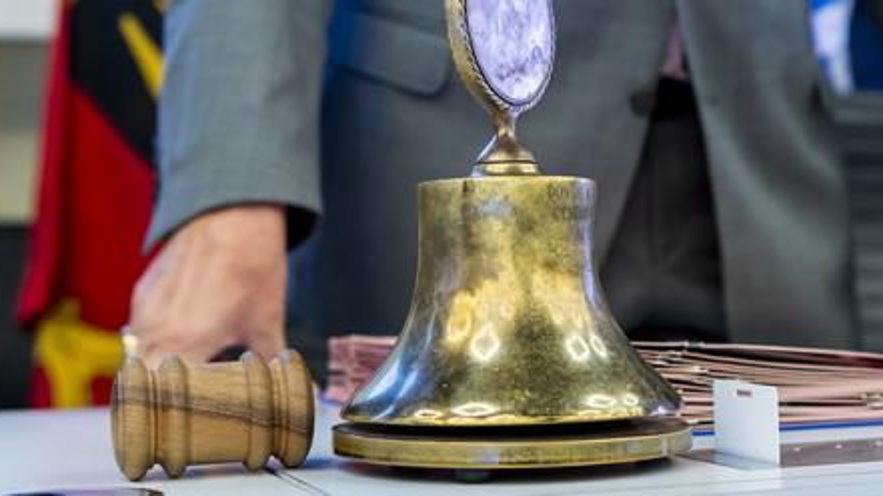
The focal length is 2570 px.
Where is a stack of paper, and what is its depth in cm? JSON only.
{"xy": [699, 367], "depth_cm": 139.5}
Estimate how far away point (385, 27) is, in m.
1.963
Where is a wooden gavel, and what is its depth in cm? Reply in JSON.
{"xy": [211, 413], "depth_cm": 120.8}
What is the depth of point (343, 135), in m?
2.006
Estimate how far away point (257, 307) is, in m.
1.640
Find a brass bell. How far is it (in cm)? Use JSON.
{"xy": [509, 279], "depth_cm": 122.9}
